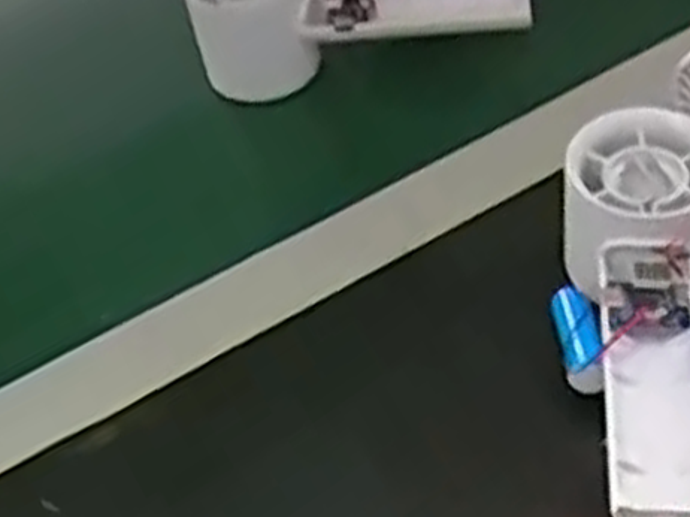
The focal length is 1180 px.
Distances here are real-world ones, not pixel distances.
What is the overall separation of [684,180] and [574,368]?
0.268 ft

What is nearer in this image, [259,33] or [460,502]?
[460,502]

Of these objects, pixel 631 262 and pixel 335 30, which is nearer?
pixel 631 262

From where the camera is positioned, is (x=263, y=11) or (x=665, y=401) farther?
(x=263, y=11)

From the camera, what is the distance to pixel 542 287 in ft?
1.48

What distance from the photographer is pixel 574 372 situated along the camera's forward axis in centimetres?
39.9

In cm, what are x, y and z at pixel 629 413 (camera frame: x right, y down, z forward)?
(9.3, 5.1, 38.2)

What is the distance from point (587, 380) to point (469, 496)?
5.7 centimetres

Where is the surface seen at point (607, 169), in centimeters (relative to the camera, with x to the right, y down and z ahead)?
(9.6, -3.3, 43.3)

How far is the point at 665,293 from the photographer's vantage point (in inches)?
15.93

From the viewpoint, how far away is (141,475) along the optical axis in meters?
0.42

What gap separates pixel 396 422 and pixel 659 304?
101mm

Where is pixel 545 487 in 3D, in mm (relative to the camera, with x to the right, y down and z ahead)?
(68, 78, 398)

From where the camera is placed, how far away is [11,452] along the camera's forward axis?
0.43 m

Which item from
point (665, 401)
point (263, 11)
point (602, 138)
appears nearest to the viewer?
point (665, 401)

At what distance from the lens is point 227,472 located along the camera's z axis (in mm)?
415

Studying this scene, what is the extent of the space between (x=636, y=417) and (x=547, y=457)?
0.04m

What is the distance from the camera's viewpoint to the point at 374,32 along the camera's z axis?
0.56 metres

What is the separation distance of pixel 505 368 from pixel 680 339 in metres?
0.07

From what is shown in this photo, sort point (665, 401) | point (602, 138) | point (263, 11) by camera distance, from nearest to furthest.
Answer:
point (665, 401) < point (602, 138) < point (263, 11)

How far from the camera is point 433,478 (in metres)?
0.41

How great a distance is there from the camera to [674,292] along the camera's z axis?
1.328ft
